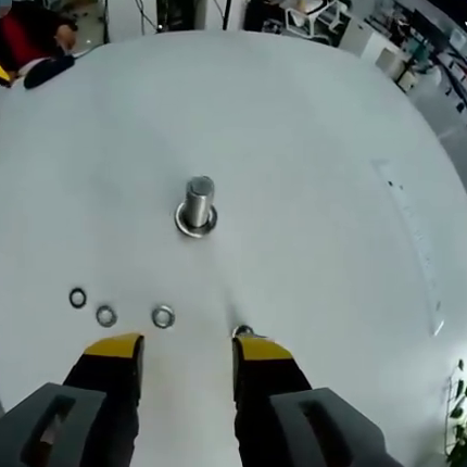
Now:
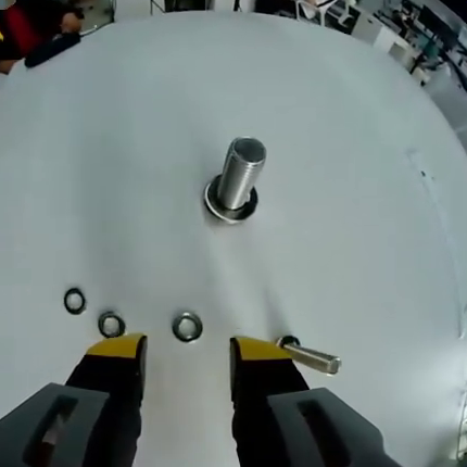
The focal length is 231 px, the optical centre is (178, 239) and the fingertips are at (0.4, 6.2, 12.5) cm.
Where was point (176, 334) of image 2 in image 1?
[154, 322]
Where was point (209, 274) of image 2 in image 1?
[180, 276]
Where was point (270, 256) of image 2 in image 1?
[229, 262]
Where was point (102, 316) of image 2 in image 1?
[99, 309]
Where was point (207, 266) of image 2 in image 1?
[179, 270]
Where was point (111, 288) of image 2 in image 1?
[106, 284]
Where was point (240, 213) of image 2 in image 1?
[204, 229]
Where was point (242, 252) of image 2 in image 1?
[208, 259]
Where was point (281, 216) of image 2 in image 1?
[243, 227]
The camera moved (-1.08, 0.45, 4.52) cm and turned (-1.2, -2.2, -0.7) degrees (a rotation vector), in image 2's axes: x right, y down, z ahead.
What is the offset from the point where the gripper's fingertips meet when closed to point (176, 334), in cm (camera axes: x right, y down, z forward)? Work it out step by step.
Same point in image 1: (154, 322)
Lens distortion: small
With the camera's turn undone = (154, 322) rotated by (1.2, 2.2, 0.7) degrees = (162, 316)
Shift in y = 316 - 334 = -18 px
Pixels from centre = 316 - 239 = 77 px
Depth = (focal length * move down - pixels from centre * move ahead) / shift = (231 * 0.45 - 77 * 4.52) / (-18) = (103.95 - 348.04) / (-18) = -244.09 / (-18) = 13.6 cm
Right of the camera ≈ -0.1 cm
Down from the camera ≈ 6.0 cm
From the fingertips = (right, down, depth) - fingertips = (-0.1, 6.0, 13.6) - (0.4, 6.2, 12.5) = (-0.5, -0.2, 1.1) cm
Between the fingers? maybe
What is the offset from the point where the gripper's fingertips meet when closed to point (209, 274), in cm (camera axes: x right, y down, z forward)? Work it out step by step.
Same point in image 1: (180, 276)
Lens distortion: small
With the camera's turn undone = (180, 276) rotated by (1.2, 2.2, 0.7) degrees = (188, 271)
Shift in x = 188 - 209 = -21 px
Pixels from centre = 188 - 178 = 10 px
Depth = (focal length * move right - pixels from centre * move ahead) / shift = (231 * (-1.08) - 10 * 4.52) / (-21) = (-249.48 - 45.2) / (-21) = -294.68 / (-21) = 14.0 cm
Right of the camera = (x - centre x) * depth / focal length = (209 - 178) * 14.0 / 231 = 1.9 cm
Down from the camera = (y - centre y) * depth / focal length = (274 - 239) * 14.0 / 231 = 2.1 cm
From the fingertips = (right, down, depth) - fingertips = (1.9, 2.1, 14.0) - (0.4, 6.2, 12.5) = (1.5, -4.1, 1.5) cm
Between the fingers? no
